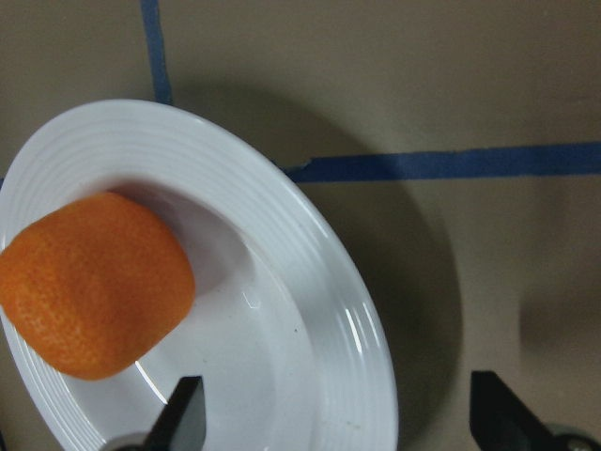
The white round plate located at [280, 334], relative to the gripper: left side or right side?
Left, no doubt.

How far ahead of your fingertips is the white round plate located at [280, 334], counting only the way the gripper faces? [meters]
0.035 meters.

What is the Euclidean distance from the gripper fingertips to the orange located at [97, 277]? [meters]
approx 0.095 meters

